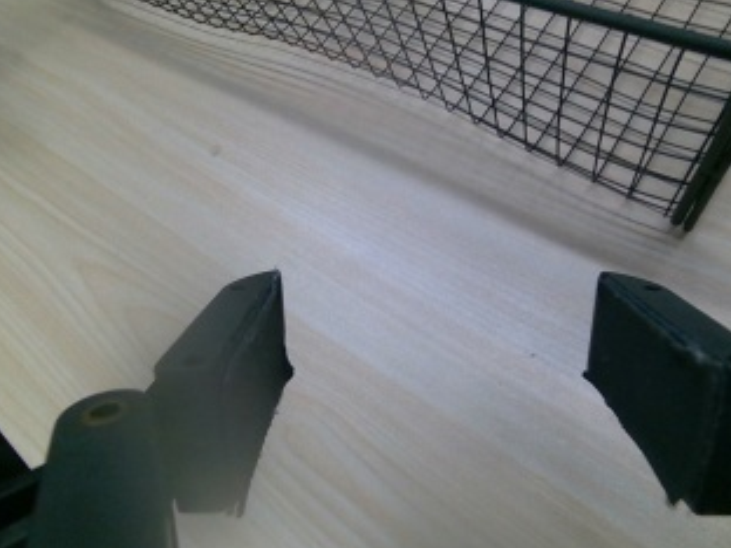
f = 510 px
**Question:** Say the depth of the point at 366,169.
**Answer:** around 21.1 cm

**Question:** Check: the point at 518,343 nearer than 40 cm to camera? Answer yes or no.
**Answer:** yes

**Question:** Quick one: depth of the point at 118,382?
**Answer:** around 21.1 cm

